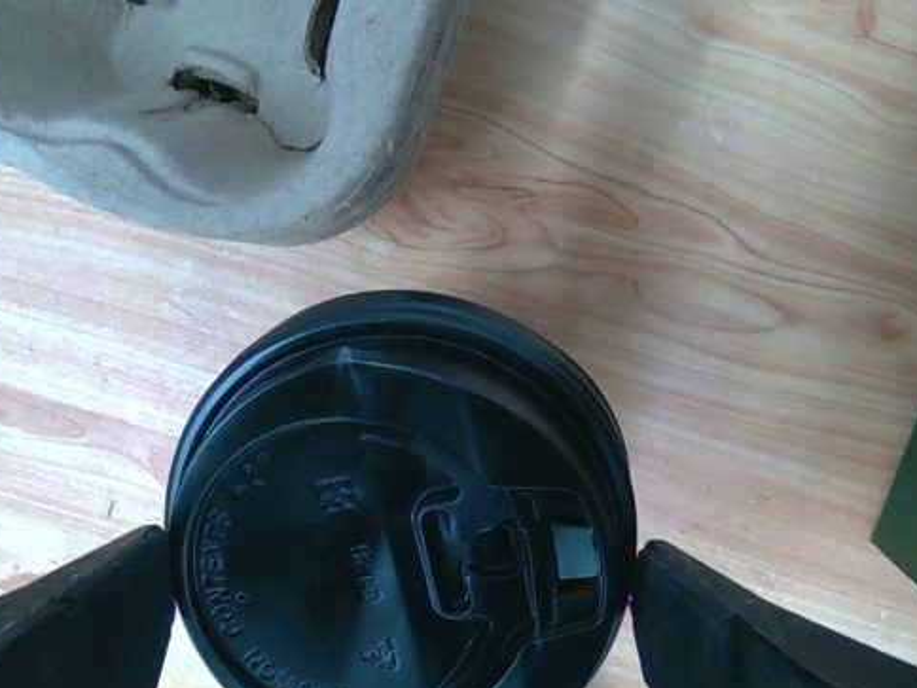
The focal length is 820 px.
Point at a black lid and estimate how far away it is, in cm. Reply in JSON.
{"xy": [404, 512], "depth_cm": 13.5}
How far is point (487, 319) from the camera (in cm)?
13.8
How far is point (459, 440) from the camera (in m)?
0.131
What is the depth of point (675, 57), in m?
0.222
